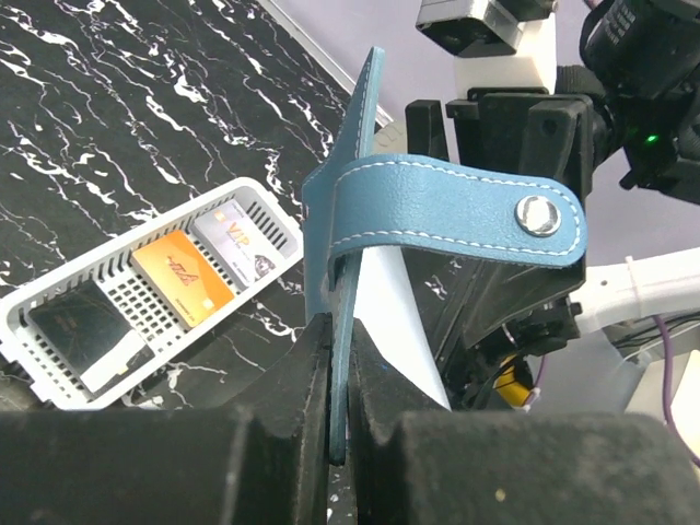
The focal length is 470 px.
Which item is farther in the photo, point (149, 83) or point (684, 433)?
point (684, 433)

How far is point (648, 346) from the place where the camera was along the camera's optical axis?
32.43 inches

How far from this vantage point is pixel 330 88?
2.350 feet

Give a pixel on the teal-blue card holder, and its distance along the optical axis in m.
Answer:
(359,186), 0.105 m

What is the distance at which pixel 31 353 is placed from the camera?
1.173 ft

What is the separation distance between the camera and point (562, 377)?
70.6 cm

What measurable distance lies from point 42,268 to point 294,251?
23.1 cm

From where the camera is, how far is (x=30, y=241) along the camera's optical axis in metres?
0.39

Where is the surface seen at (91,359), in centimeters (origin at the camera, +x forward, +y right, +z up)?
(36.3, -20.2, -7.5)

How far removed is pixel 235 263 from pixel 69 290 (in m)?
0.15

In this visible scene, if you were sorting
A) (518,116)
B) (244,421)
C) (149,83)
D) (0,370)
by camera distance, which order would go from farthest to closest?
1. (149,83)
2. (0,370)
3. (518,116)
4. (244,421)

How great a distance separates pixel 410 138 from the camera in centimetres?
28.7

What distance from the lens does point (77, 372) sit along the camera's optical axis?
1.160ft

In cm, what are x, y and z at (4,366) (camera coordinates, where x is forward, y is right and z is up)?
(34.4, -25.8, -7.8)

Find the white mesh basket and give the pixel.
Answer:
(19, 317)

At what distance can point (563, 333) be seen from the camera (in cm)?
51.9

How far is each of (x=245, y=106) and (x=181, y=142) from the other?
116mm

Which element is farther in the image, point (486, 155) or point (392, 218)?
point (486, 155)

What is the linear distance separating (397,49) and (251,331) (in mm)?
525
